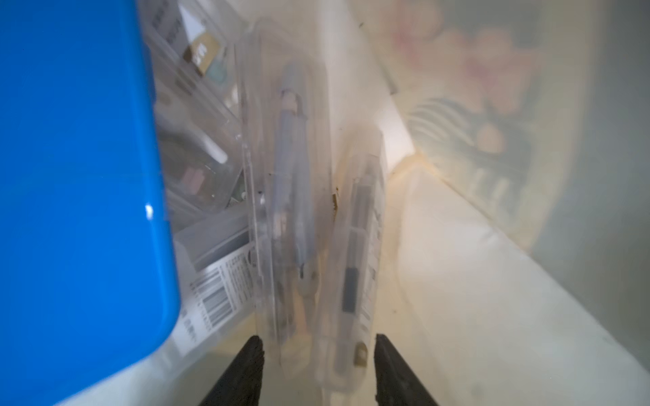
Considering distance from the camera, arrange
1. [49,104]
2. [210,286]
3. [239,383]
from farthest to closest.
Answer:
[210,286], [239,383], [49,104]

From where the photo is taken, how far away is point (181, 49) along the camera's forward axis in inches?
3.71

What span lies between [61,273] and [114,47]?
5.1cm

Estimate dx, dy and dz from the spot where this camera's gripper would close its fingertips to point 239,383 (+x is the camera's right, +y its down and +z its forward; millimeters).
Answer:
(-23, -3, -27)

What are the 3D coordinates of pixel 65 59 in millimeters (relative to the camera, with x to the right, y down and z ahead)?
(-54, -31, 49)

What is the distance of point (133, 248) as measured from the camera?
0.062m

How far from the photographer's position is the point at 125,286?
0.062 m

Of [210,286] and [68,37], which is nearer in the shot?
[68,37]

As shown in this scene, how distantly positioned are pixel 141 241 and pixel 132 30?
0.168ft

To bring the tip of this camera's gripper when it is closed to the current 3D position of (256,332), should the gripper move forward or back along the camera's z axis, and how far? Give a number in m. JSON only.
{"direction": "forward", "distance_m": 0.021}

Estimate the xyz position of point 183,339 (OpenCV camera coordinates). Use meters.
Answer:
(-0.052, 0.046, 0.089)

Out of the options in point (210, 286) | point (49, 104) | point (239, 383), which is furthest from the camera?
point (210, 286)

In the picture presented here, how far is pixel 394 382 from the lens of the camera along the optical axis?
0.226 feet

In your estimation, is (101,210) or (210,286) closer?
(101,210)

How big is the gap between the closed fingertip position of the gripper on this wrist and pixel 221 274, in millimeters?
49

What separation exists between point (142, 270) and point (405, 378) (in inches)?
3.24

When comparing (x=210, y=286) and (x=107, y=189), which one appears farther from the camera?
(x=210, y=286)

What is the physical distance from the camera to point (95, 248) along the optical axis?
56mm

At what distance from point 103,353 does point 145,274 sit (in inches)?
0.78

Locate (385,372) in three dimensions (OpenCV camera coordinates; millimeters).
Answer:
(24, 51, 78)

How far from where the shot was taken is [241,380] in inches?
2.73

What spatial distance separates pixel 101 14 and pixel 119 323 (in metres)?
0.072

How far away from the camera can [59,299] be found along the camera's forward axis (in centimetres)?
5.2

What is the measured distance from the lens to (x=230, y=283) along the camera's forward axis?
10.2 cm

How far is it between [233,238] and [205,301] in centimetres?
2.7

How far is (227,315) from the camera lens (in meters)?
0.103
